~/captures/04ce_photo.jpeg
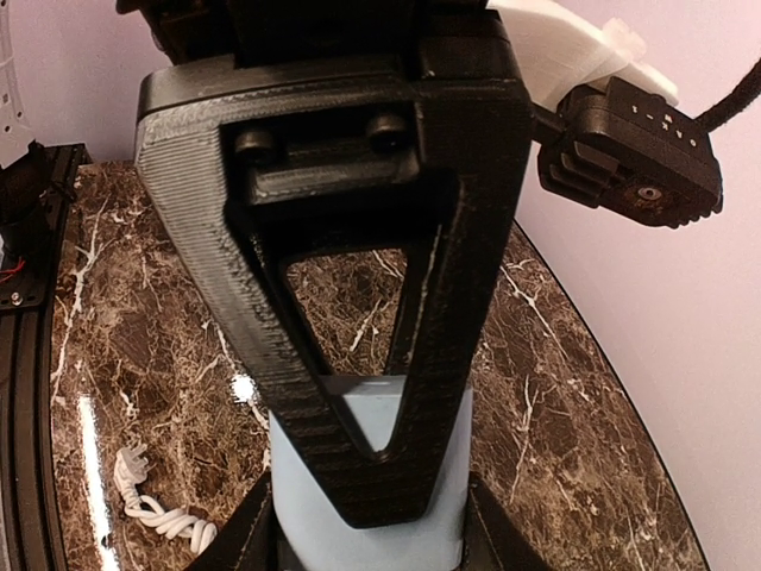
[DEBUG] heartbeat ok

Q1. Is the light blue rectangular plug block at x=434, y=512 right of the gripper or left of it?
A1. right

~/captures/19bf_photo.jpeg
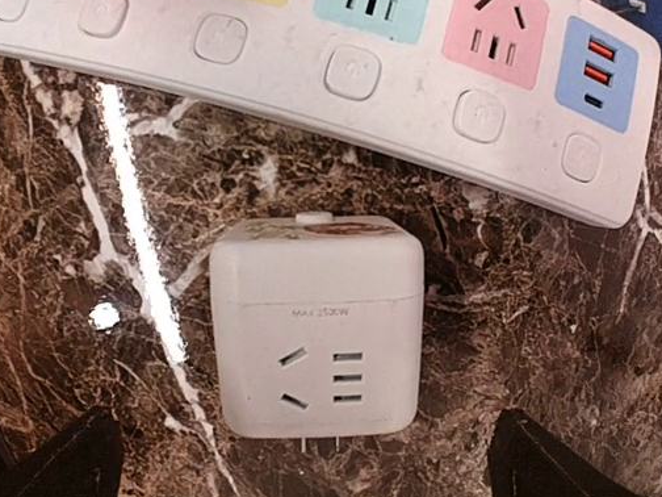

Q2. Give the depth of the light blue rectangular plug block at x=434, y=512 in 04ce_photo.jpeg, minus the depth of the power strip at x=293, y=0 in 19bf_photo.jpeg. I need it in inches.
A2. -2.2

